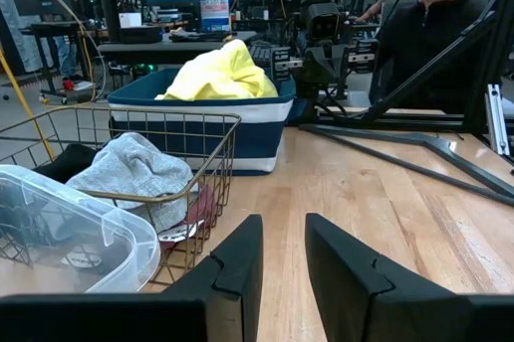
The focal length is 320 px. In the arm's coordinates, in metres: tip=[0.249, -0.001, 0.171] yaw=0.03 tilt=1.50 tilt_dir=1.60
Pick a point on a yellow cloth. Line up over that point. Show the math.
Yellow cloth: pixel (221, 76)
Spot straight below the gripper: below the picture
Offset right in the picture ≈ -0.058 m
Offset up in the picture ≈ 0.433 m
Picture right, in the arm's axes = (cos(yaw), sin(yaw)) = (cos(0.03), sin(0.03)) = (1.000, 0.030)
Picture up, in the arm's axes = (-sin(yaw), cos(yaw)) = (-0.030, 1.000)
Move = offset right · picture right + offset up · picture up = -0.058 · (1.000, 0.030) + 0.433 · (-0.030, 1.000) = (-0.071, 0.431) m
Target = tip + move = (0.249, -0.001) + (-0.071, 0.431) = (0.178, 0.430) m
Distance to move = √((-0.071)² + 0.431²) = 0.437 m
Lined up already (within 0.02 m)? 0.437 ≥ 0.02, so no
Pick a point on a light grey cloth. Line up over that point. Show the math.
Light grey cloth: pixel (132, 170)
Spot straight below the gripper: below the picture
Offset right in the picture ≈ -0.141 m
Offset up in the picture ≈ 0.229 m
Picture right, in the arm's axes = (cos(yaw), sin(yaw)) = (cos(0.03), sin(0.03)) = (1.000, 0.030)
Picture up, in the arm's axes = (-sin(yaw), cos(yaw)) = (-0.030, 1.000)
Move = offset right · picture right + offset up · picture up = -0.141 · (1.000, 0.030) + 0.229 · (-0.030, 1.000) = (-0.148, 0.225) m
Target = tip + move = (0.249, -0.001) + (-0.148, 0.225) = (0.101, 0.224) m
Distance to move = √((-0.148)² + 0.225²) = 0.269 m
Lined up already (within 0.02 m)? 0.269 ≥ 0.02, so no
